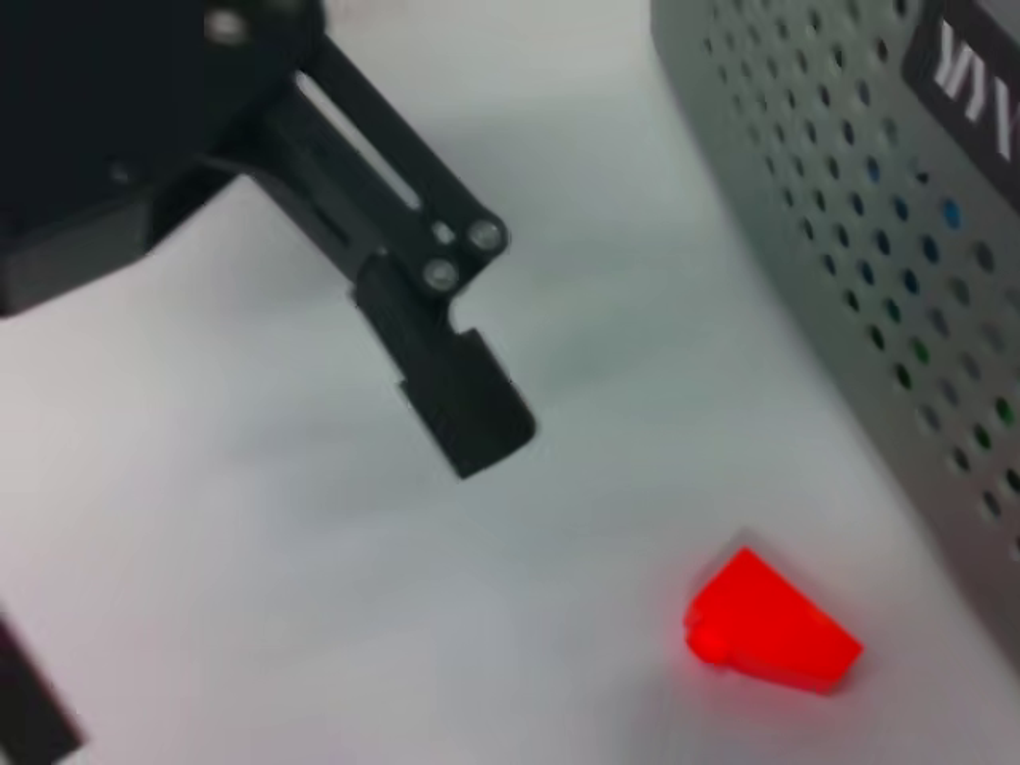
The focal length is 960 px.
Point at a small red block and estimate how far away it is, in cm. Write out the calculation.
Location: (773, 630)
Opposite edges: (704, 586), (829, 693)
Span in pixels = sqrt((829 - 704)^2 + (693 - 586)^2) = 165 px
Actual span ≈ 3.3 cm
Depth = focal length * actual span / span in pixels = 960 * 3.3 / 165 = 19.2 cm
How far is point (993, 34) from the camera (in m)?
0.143
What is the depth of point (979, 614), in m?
0.204
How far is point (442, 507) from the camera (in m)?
0.224
